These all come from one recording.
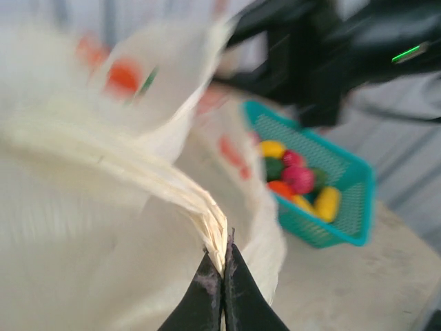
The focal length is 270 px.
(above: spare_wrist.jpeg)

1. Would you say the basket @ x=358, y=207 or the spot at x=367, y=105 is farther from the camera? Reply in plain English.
That's the spot at x=367, y=105.
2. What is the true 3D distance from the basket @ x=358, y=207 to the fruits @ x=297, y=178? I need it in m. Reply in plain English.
Close to 0.13 m.
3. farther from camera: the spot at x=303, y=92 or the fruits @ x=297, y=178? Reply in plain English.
The fruits @ x=297, y=178 is deeper.
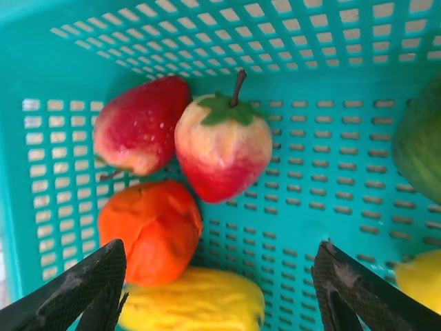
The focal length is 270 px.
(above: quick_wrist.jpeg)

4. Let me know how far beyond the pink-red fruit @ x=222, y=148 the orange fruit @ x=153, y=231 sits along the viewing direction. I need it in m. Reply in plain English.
Estimated 0.03 m.
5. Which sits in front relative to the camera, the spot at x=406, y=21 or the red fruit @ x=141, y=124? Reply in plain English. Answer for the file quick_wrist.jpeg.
The spot at x=406, y=21 sits closer.
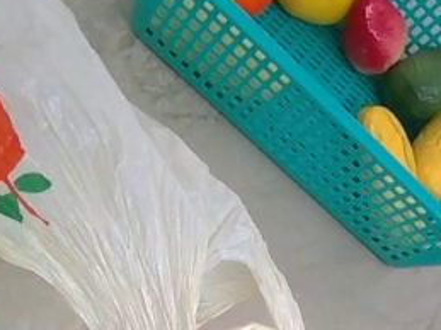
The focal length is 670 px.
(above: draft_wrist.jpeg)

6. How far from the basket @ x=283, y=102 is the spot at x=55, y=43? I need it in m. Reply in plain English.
I'd say 0.19 m.
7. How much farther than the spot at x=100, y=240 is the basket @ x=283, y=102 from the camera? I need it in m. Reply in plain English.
The basket @ x=283, y=102 is farther by 0.18 m.
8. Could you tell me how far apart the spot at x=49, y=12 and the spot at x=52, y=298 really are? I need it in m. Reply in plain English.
About 0.16 m apart.
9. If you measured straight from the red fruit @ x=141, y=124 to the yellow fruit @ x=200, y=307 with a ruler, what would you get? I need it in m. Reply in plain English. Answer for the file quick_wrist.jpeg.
About 0.12 m, straight-line.
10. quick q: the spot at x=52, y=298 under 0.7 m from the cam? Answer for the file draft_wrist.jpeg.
yes
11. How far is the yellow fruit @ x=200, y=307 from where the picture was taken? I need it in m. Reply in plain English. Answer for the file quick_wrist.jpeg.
Roughly 0.18 m from the viewpoint.
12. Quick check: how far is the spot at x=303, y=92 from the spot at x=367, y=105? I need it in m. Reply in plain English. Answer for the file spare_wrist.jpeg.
My estimate is 0.69 m.
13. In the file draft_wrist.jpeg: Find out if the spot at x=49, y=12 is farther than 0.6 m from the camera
no
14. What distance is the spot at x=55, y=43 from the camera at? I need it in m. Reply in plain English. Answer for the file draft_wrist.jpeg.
It's roughly 0.28 m from the lens.
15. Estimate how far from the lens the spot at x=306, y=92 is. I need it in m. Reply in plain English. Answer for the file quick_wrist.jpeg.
Its depth is about 0.16 m.
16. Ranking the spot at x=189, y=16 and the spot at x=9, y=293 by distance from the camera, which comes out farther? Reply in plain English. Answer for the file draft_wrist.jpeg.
The spot at x=189, y=16, by depth.
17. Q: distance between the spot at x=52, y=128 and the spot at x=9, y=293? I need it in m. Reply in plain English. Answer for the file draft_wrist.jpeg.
Estimated: 0.14 m.
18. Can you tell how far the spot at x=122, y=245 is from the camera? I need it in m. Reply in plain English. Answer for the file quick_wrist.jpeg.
I'd say 0.09 m.
